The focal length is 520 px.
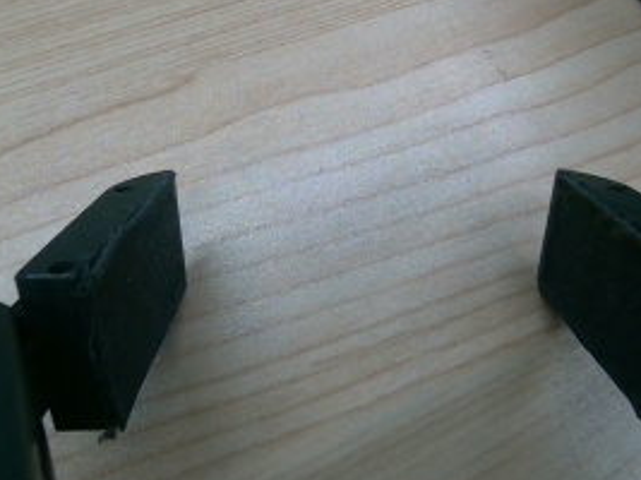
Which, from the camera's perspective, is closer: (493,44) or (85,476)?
(85,476)

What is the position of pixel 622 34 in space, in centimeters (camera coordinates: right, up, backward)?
(7.6, 5.2, -12.7)

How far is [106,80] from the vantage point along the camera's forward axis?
0.123m

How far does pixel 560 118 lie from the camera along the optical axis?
0.387 feet

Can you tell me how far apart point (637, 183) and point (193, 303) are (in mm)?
97

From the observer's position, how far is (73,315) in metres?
0.063

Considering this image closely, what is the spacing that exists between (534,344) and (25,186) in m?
0.109

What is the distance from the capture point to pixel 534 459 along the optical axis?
9.1 cm

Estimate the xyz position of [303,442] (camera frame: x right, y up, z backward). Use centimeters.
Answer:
(-0.3, -3.5, -9.2)

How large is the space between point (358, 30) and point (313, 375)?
85mm

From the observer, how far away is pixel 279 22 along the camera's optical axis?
5.11 inches

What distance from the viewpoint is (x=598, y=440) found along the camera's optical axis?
9.2 centimetres

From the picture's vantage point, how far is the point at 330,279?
10.4cm

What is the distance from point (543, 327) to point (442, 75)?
0.062 m

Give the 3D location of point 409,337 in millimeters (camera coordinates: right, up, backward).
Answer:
(17, -18, -99)

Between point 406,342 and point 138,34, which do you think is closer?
point 406,342

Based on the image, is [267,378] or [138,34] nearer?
[267,378]

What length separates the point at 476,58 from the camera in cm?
12.5

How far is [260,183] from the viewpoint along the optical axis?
0.367ft

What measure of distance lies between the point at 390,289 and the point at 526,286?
0.027 meters

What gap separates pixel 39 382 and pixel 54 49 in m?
0.095
